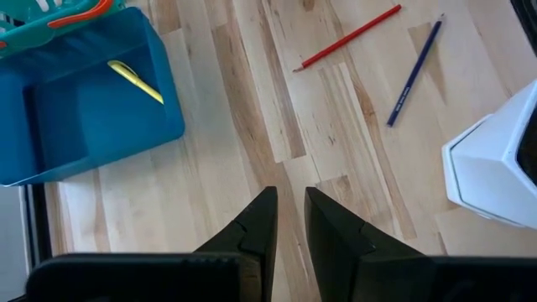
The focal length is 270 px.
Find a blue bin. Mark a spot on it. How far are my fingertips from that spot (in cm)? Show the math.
Where the fingertips would meet: pixel (295, 200), depth ~ 11.0 cm
Blue bin: pixel (82, 120), depth ~ 43.0 cm
Ahead = object depth - fingertip depth = 43.0 - 11.0 = 32.0 cm
Right of the fingertips ~ -31.0 cm
Down from the fingertips ~ -7.2 cm
Total distance = sqrt(ahead**2 + right**2 + down**2) = sqrt(32.0**2 + (-31.0)**2 + (-7.2)**2) = 45.1 cm
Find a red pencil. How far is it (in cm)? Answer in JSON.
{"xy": [387, 15], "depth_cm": 38.6}
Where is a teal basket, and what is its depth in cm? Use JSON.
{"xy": [39, 21], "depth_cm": 34.4}
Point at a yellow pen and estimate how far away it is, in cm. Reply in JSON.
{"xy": [116, 64], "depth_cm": 42.6}
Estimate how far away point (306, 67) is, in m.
0.395
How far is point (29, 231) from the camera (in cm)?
41.8
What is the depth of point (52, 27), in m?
0.351
